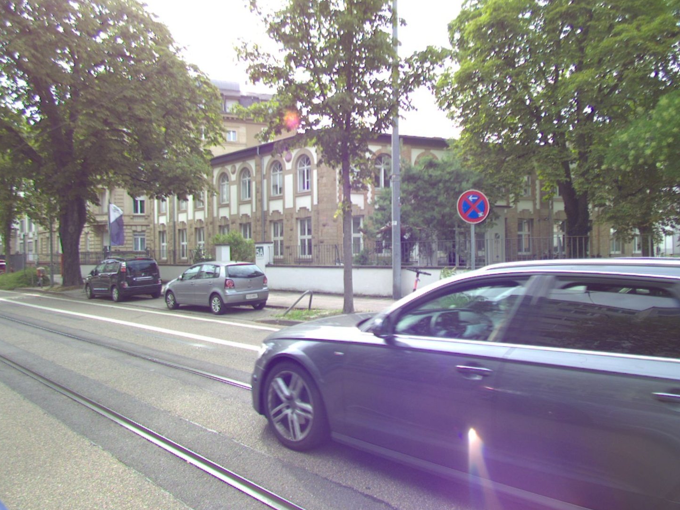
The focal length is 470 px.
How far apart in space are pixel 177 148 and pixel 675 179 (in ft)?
72.0

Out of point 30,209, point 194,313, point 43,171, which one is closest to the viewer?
point 194,313

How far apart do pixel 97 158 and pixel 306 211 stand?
10579 millimetres

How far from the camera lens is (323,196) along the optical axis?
25.3 metres

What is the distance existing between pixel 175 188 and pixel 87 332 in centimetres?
1074

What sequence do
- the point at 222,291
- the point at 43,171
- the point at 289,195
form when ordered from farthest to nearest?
the point at 289,195
the point at 43,171
the point at 222,291

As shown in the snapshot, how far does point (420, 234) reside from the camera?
760 inches

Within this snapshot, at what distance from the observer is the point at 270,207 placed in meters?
28.7

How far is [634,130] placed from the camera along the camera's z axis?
15378mm

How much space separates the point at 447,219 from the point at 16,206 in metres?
27.2

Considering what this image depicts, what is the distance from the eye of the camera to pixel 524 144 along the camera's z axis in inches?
838

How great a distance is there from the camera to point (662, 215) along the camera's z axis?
16227mm

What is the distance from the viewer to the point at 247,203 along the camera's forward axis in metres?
30.2

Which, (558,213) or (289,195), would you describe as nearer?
(289,195)

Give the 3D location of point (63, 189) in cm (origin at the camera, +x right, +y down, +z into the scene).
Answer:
(-1322, -304, 2260)

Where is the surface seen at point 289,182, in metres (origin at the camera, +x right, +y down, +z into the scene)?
(-2.96, -4.11, 27.40)

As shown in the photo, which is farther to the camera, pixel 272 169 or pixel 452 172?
pixel 272 169

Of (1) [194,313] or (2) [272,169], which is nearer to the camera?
(1) [194,313]

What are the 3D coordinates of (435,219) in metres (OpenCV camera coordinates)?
(4.03, -1.47, 19.82)

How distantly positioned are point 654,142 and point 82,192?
2343 centimetres

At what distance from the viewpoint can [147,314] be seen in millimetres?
13574

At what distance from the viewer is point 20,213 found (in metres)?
31.1

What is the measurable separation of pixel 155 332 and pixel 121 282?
335 inches
